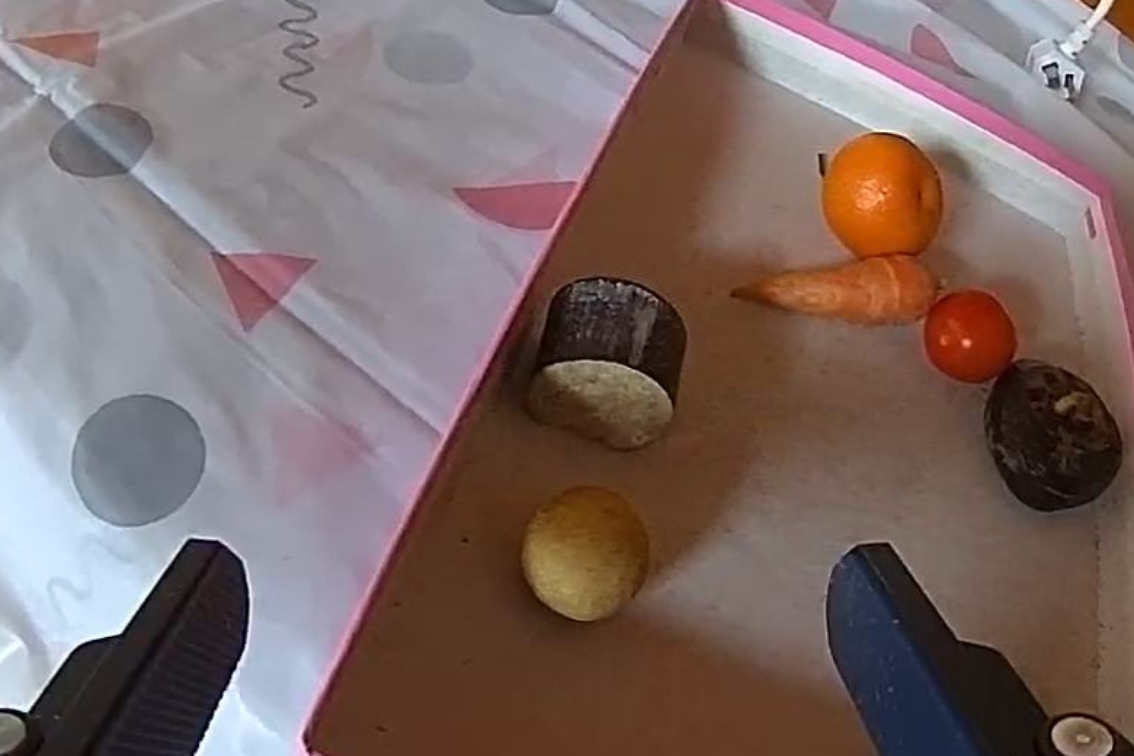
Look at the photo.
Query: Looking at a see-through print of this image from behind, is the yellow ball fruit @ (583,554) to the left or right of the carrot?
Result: right
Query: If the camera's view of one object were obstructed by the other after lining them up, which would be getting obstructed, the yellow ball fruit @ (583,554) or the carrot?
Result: the carrot
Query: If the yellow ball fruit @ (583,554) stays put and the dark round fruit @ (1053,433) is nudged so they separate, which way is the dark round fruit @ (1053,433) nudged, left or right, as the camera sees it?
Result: right
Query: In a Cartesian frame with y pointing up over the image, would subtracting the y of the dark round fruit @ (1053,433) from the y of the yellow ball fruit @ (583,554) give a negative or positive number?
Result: negative
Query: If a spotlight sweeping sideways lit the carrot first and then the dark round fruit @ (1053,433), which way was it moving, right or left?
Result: right
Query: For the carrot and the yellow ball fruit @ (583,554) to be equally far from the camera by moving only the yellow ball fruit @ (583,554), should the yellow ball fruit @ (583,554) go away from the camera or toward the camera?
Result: away from the camera
